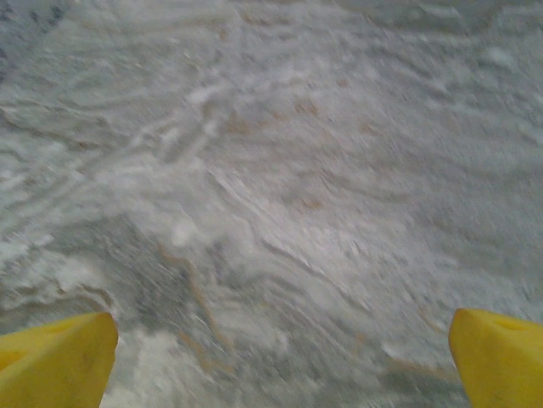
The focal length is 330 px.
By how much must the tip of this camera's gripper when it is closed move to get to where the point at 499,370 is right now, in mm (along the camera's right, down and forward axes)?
(49, 2, -20)

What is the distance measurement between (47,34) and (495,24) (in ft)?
1.231

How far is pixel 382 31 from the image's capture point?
254mm

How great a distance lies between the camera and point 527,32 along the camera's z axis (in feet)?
0.783

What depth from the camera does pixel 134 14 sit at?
30.6cm

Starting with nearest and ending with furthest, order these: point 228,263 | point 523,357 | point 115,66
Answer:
point 523,357
point 228,263
point 115,66

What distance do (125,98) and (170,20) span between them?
0.346ft

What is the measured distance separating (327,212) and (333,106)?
3.15 inches

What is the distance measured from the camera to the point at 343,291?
14.3cm

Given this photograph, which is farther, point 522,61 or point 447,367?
point 522,61

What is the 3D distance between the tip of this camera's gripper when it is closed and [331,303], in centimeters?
5.3

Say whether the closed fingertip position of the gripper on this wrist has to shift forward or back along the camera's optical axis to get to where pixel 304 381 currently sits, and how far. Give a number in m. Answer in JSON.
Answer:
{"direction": "forward", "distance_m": 0.032}

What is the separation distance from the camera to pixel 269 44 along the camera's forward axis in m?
0.257

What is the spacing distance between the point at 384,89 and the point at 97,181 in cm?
18.6

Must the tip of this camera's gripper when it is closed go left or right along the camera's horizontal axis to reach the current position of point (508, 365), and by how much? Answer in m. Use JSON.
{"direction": "right", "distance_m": 0.049}

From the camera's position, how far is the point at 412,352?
127 millimetres

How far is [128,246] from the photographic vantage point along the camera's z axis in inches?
6.48

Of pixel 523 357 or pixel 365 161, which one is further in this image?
pixel 365 161

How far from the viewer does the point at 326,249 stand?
0.155 metres

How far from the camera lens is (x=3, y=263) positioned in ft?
0.541

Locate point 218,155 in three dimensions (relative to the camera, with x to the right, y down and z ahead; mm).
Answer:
(-33, -29, 195)

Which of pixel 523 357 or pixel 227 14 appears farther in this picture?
pixel 227 14

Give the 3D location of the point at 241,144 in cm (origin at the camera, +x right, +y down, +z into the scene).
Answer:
(-2.0, -3.5, 19.8)

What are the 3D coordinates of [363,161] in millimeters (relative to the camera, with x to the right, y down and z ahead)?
(48, -24, 183)

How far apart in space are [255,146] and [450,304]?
12.7 cm

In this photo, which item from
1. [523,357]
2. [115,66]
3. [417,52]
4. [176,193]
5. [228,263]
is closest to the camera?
[523,357]

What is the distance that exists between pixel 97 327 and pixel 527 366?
9.8 centimetres
